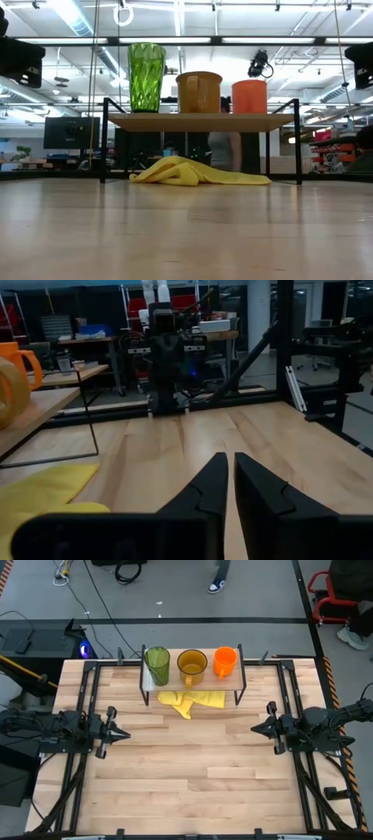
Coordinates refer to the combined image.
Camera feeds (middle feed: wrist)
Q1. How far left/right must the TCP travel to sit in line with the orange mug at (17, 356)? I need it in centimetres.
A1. left: 30.7 centimetres

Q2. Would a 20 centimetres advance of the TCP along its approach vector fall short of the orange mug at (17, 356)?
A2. yes

